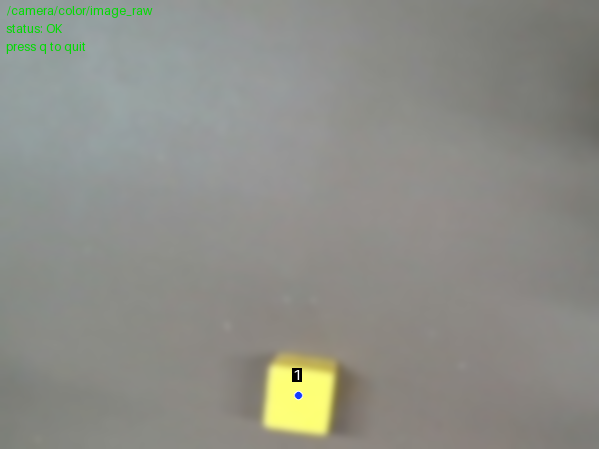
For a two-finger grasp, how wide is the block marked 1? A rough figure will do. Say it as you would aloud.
Five centimetres.
